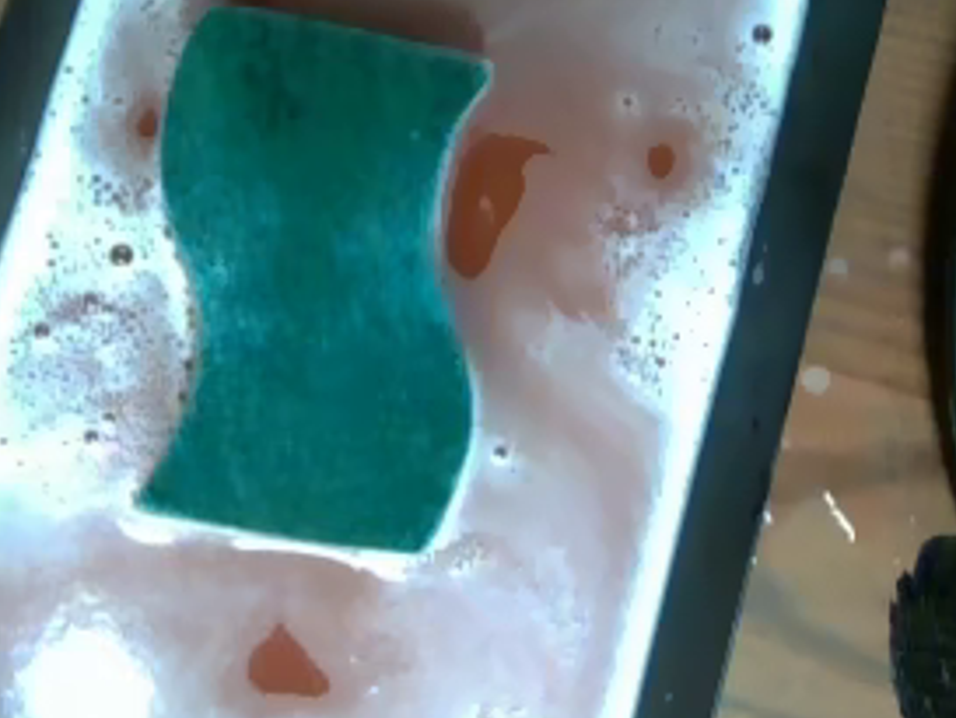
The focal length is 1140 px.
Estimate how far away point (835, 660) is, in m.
0.289
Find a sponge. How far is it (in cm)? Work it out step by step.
Position in the image: (313, 457)
Edge pixels: (301, 539), (332, 25)
Span in the image = √((332 - 301)² + (539 - 25)²) = 515 px
True span ≈ 12.1 cm
Distance = focal length × true span / span in the image = 1140 × 12.1 / 515 = 26.8 cm
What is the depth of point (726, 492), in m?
0.286
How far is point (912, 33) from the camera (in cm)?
30.3
